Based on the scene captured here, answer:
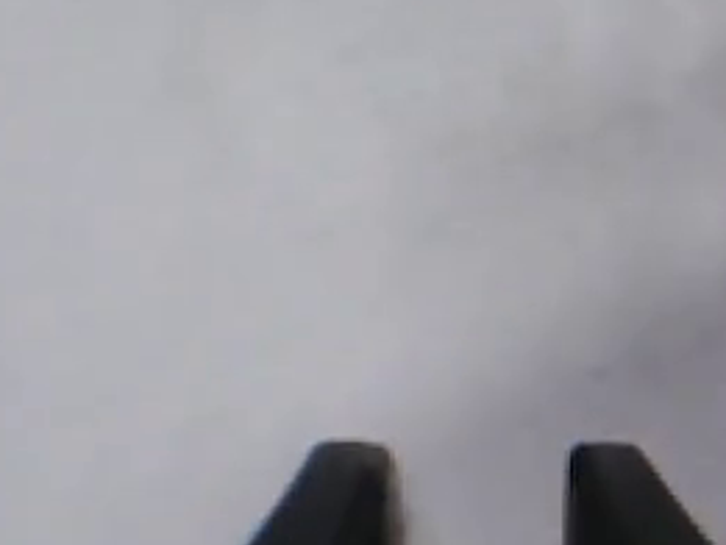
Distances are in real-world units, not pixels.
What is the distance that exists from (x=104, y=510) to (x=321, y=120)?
0.078m

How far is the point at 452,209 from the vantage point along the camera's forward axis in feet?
0.773

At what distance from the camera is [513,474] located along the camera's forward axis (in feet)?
0.756

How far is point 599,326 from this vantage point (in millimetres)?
228

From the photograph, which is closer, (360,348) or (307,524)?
(307,524)

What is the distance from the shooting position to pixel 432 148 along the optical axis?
237 mm

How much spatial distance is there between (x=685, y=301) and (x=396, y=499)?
59 millimetres

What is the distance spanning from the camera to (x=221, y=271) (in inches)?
9.71

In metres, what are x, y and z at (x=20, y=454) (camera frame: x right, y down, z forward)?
(-0.061, 0.032, 0.256)

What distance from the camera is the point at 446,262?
23.5 centimetres

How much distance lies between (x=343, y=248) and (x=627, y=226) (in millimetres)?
49

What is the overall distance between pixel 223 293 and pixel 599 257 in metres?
0.067

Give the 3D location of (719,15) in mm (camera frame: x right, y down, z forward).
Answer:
(60, -43, 225)

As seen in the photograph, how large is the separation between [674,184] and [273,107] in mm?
72

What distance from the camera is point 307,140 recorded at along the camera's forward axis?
0.243 metres

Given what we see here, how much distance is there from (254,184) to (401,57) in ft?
0.114

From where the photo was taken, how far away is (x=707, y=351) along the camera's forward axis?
8.76 inches

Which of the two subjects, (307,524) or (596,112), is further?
(596,112)

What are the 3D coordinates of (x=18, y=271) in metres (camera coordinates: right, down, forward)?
(-0.063, -0.001, 0.257)

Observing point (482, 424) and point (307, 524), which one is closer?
point (307, 524)

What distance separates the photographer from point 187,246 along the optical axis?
24.9cm
